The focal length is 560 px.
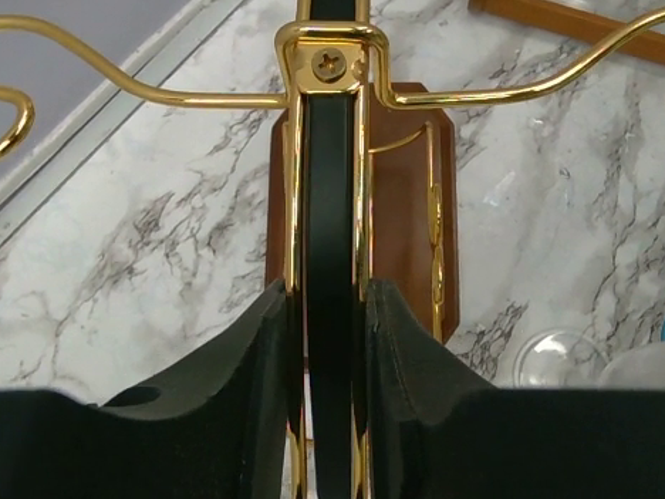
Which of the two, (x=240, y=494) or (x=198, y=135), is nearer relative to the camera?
(x=240, y=494)

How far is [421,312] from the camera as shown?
39.1cm

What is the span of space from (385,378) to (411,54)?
0.39 meters

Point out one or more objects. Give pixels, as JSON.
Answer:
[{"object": "wine glass rack", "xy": [404, 202]}]

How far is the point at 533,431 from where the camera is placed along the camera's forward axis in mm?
32

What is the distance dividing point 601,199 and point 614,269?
52 mm

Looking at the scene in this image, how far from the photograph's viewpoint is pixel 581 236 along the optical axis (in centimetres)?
39.8

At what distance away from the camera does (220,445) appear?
71mm

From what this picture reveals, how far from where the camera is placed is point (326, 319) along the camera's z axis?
131 millimetres

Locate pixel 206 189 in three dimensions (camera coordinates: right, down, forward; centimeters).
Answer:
(-9.7, -4.7, 43.4)

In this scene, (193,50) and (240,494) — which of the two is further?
(193,50)

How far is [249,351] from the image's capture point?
96 mm

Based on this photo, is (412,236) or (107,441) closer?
(107,441)

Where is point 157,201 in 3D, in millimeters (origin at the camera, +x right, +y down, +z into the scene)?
(-136, -38, 437)

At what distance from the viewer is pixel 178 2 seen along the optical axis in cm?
46.0

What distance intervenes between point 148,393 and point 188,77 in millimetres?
417

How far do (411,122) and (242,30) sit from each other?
163mm

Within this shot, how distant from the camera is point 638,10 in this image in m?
0.42
